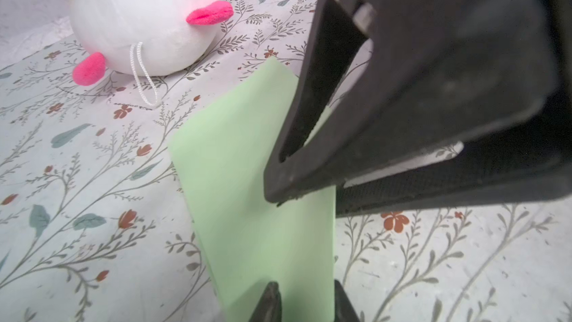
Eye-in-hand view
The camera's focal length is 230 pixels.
<question>how far sideways is the paper at 265,242 from the tool tip
I need it in cm. Write numbers in words.</question>
<answer>Left by two centimetres.</answer>
<question>Project the fingertip-to-paper at 265,242 vector onto the approach axis: how long is it (cm)? Write numbers in words.</question>
<answer>Two centimetres.</answer>
